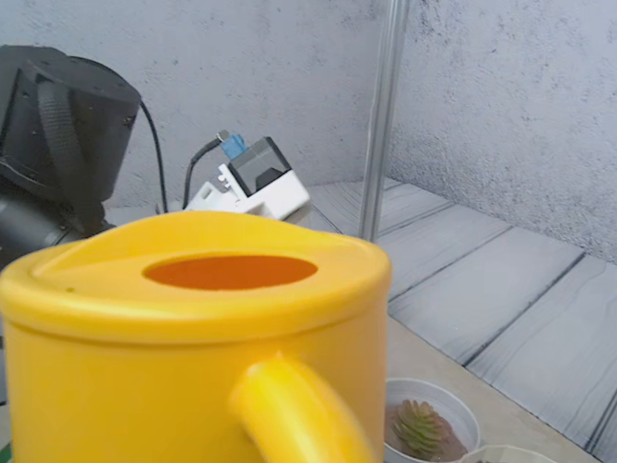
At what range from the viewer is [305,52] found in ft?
2.74

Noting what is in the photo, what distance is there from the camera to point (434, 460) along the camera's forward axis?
1.598 ft

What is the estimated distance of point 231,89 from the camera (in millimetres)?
790

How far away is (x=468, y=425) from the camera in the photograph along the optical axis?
521 millimetres

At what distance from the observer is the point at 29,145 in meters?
0.28

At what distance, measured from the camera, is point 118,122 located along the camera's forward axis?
0.28 metres

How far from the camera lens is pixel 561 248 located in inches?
27.82

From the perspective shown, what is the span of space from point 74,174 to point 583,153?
2.135 ft

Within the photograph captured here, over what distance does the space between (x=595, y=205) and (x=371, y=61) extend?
1.494 ft

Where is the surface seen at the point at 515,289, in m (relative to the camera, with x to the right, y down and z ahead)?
(0.331, 0.087, 0.766)

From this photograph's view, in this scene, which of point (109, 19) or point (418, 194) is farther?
point (418, 194)

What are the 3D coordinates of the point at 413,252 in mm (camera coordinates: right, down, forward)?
(201, 38, 926)

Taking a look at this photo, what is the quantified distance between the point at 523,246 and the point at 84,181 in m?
0.66

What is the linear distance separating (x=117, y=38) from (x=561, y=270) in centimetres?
68.8

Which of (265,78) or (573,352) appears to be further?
(265,78)

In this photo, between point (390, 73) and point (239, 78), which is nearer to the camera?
point (239, 78)

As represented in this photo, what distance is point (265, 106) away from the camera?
32.73 inches
